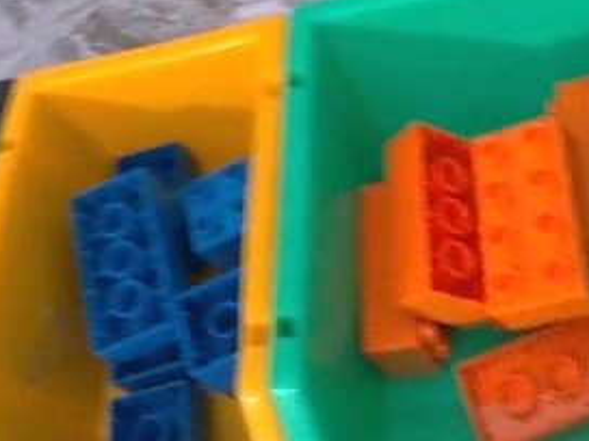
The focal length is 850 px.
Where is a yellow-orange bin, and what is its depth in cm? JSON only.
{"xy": [16, 366], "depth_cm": 29.8}
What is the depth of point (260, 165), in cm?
28.1
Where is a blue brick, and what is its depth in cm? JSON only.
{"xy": [154, 422], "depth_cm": 30.7}
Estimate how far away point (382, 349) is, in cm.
27.9
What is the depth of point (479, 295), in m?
0.275
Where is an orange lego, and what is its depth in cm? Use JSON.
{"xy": [568, 372], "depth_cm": 27.8}
